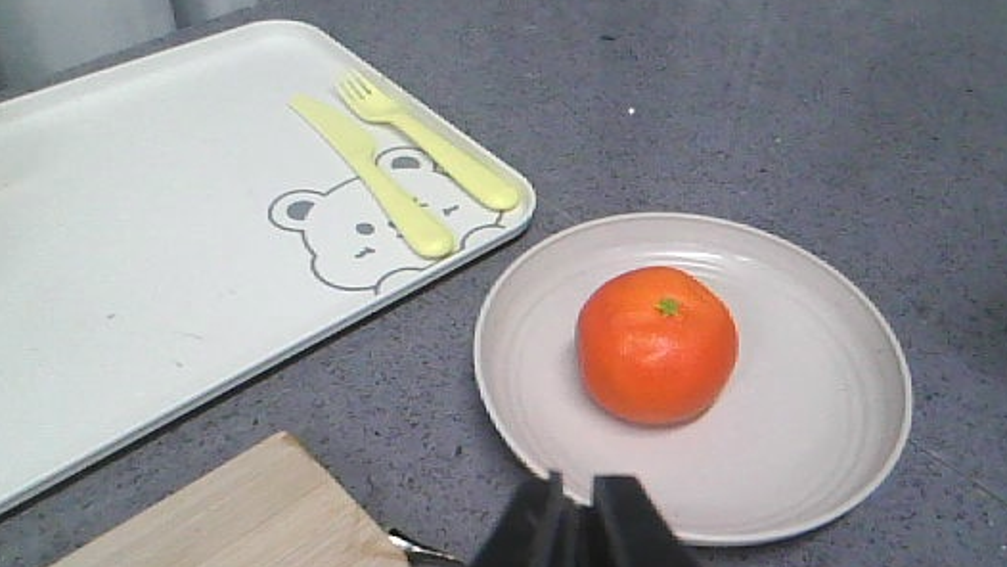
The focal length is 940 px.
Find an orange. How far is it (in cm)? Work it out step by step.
Location: (657, 341)
Edge pixels: (577, 345), (738, 345)
Size in pixels = 738 − 577 = 161 px
Actual size ≈ 7.0 cm
Distance = focal length × actual size ÷ size in pixels = 940 × 7.0 ÷ 161 = 40.9 cm
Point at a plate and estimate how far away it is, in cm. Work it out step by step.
Location: (806, 430)
Edge pixels: (487, 299), (900, 451)
Size in pixels = √((900 − 487)² + (451 − 299)²) = 440 px
Actual size ≈ 19.5 cm
Distance = focal length × actual size ÷ size in pixels = 940 × 19.5 ÷ 440 = 41.7 cm
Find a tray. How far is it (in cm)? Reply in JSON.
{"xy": [142, 274], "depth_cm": 46.9}
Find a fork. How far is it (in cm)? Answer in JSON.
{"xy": [372, 104], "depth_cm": 57.9}
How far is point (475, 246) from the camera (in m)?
0.484
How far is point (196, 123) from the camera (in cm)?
56.1
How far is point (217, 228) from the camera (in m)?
0.497
